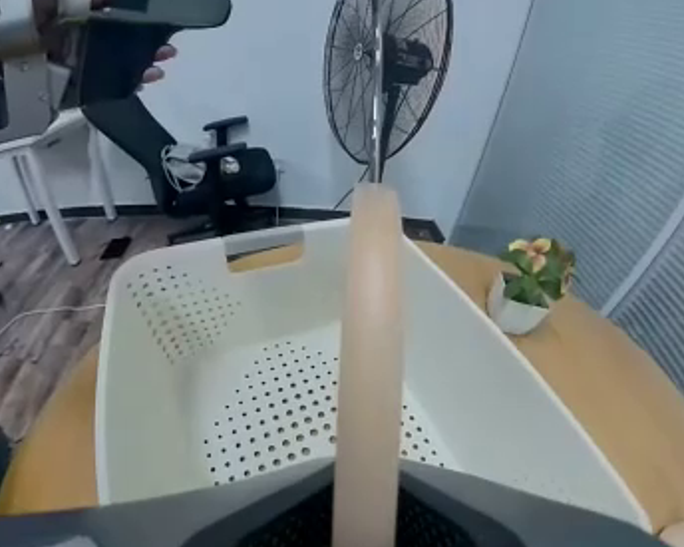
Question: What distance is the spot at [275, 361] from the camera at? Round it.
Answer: roughly 31cm

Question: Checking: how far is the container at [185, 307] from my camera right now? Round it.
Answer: roughly 26cm

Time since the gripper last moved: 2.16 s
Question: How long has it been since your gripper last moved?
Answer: It has been 2.16 s since my gripper last moved.

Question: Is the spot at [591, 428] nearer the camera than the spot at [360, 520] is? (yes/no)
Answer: no

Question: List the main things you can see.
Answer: Basket, table, potted plant, spoked wheel, office chair, blinds

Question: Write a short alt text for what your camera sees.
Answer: An empty white basket with holes in it sits on a wooden table beside a small potted plant.

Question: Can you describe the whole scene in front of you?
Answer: A large, empty white plastic basket sits on a rounded wooden table, with a small potted plant to its right. Behind the table are a spoked wheel, a black office chair and a pale wall, with window blinds on the right. Part of a hand and some dark equipment show at the upper left.

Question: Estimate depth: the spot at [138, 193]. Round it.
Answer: roughly 175cm

